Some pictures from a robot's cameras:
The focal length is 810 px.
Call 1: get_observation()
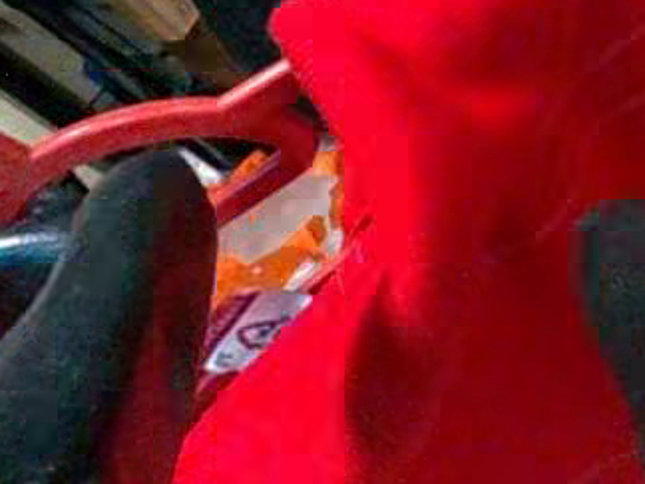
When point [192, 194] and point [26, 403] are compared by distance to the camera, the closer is point [26, 403].
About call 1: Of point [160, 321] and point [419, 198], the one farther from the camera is point [419, 198].
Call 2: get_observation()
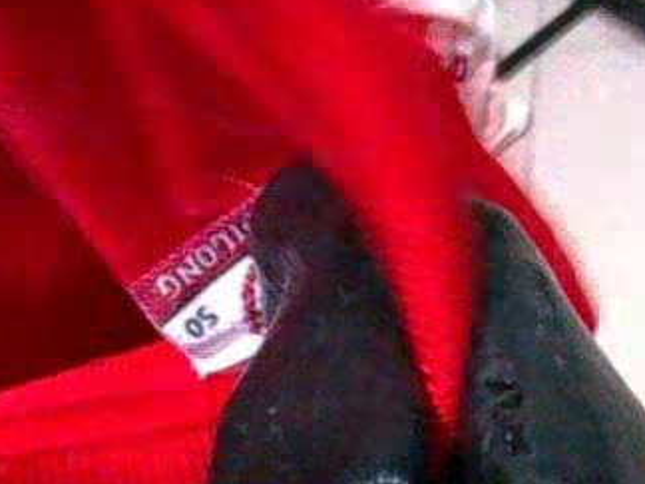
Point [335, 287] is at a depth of 65 mm.
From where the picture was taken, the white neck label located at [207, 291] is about 117 mm away.
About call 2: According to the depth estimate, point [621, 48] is 887 mm from the camera.
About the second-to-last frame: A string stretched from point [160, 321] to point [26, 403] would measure 17 mm.
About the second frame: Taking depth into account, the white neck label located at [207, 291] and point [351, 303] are 56 mm apart.
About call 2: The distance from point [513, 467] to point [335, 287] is 19 mm.
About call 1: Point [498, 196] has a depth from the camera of 121 mm.
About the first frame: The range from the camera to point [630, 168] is 131 mm.
